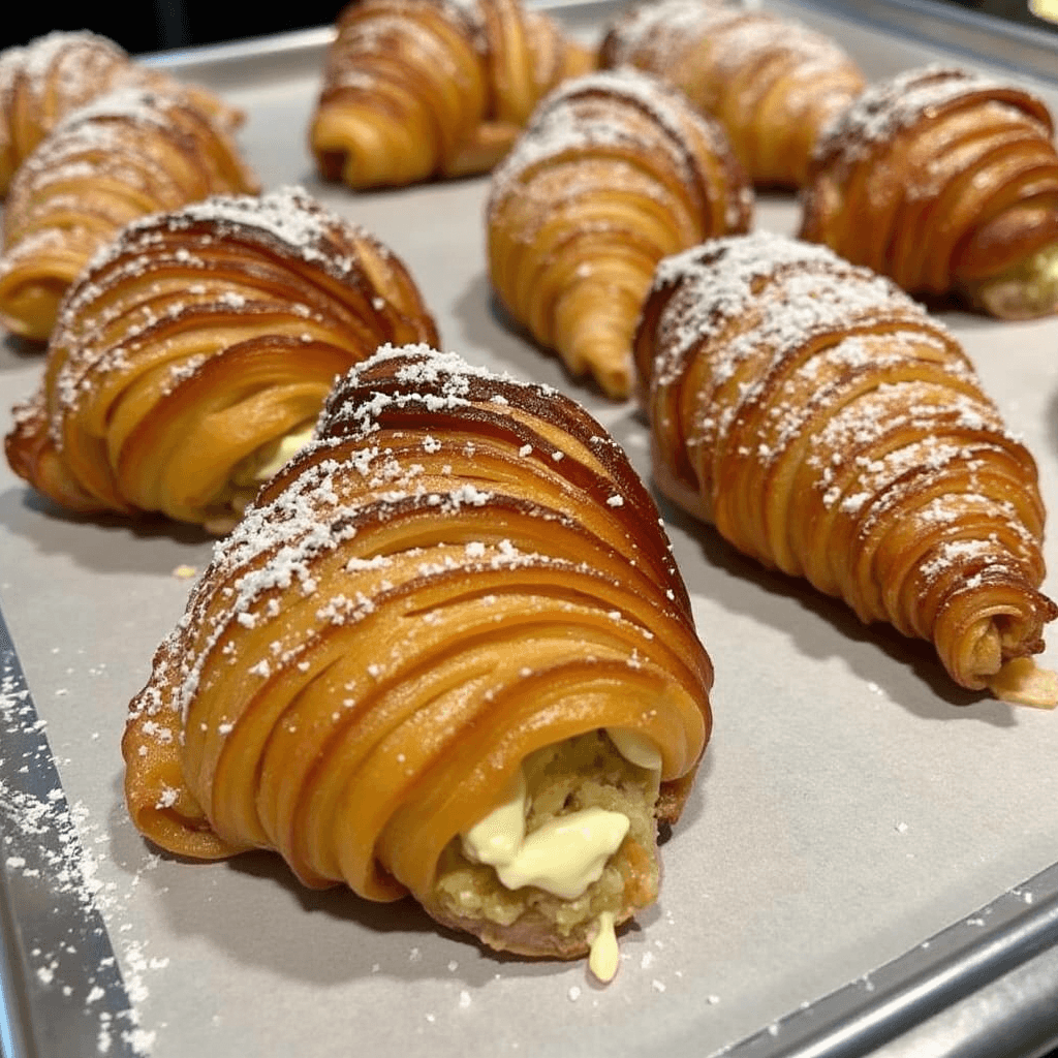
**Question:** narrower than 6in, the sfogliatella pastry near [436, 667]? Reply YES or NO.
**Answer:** YES.

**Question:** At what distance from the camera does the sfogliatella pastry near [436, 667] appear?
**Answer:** About 11.0in.

